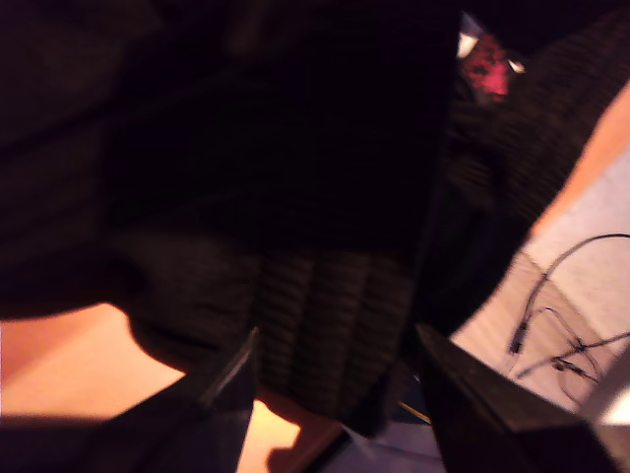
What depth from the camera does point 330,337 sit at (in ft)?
0.520

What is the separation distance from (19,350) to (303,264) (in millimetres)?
103

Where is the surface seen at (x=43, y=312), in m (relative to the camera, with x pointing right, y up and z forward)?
(-0.100, -0.024, 0.159)

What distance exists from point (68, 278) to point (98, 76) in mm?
81

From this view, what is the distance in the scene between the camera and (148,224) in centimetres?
16.7

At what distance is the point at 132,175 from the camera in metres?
0.172

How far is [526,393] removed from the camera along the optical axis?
0.292 ft

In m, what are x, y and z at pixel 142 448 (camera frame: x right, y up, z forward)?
(-0.028, -0.031, 0.068)

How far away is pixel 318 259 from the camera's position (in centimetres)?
16.2

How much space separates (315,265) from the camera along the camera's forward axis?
0.532 feet

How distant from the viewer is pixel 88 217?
0.165 meters

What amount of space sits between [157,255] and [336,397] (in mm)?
83

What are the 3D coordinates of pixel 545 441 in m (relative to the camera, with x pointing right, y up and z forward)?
(0.032, -0.029, 0.066)

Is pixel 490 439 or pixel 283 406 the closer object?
pixel 490 439

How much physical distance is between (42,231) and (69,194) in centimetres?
1.6

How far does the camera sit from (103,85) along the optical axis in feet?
0.583

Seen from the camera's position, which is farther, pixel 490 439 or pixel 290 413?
pixel 290 413

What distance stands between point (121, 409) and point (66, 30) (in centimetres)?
14.9

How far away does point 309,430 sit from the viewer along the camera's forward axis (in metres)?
0.175

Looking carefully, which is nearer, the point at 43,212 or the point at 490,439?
the point at 490,439

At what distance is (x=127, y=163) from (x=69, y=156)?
2.0 centimetres
